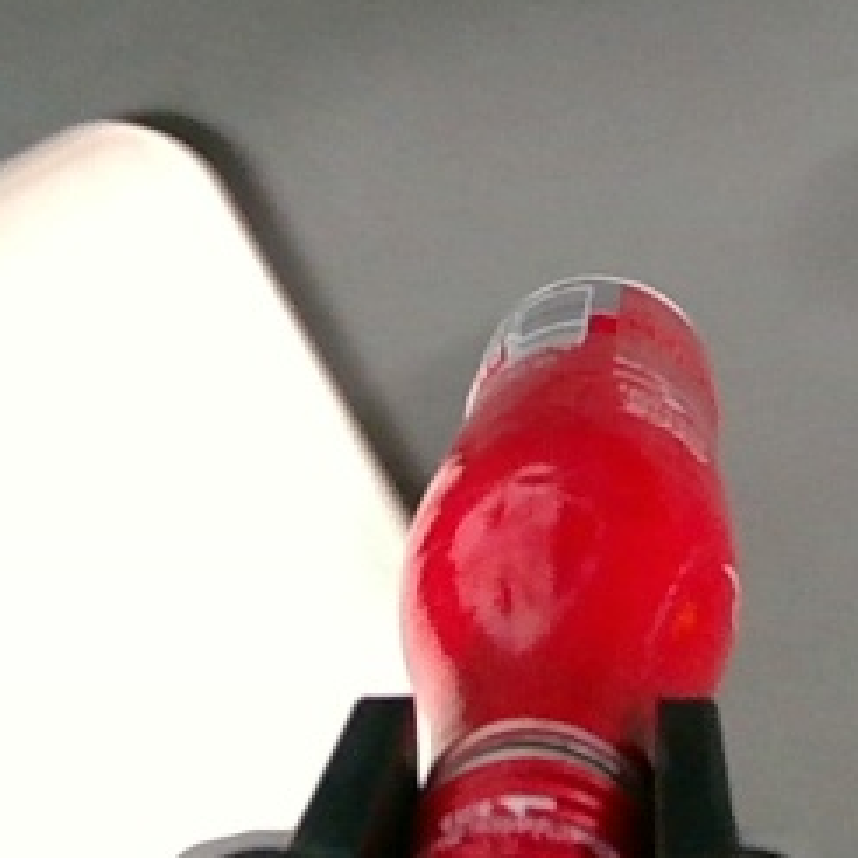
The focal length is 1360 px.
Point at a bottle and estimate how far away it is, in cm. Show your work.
Location: (572, 583)
Edge pixels: (409, 667), (721, 674)
Apparent size = sqrt((721 - 409)^2 + (674 - 667)^2) = 312 px
Real size: about 4.0 cm
Depth = focal length * real size / apparent size = 1360 * 4.0 / 312 = 17.4 cm
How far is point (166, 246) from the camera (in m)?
0.433
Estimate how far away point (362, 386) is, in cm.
44.3
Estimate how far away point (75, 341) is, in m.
0.445
